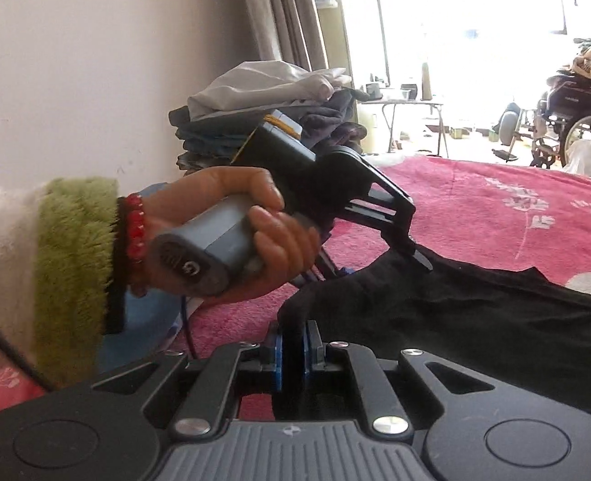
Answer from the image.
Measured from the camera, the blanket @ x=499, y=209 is 418 millimeters away.
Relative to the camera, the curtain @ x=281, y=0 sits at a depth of 1246 millimeters.
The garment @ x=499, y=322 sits 243 millimeters from the camera.
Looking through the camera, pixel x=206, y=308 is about 318 millimeters away.
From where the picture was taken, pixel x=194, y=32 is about 1198 millimeters away.
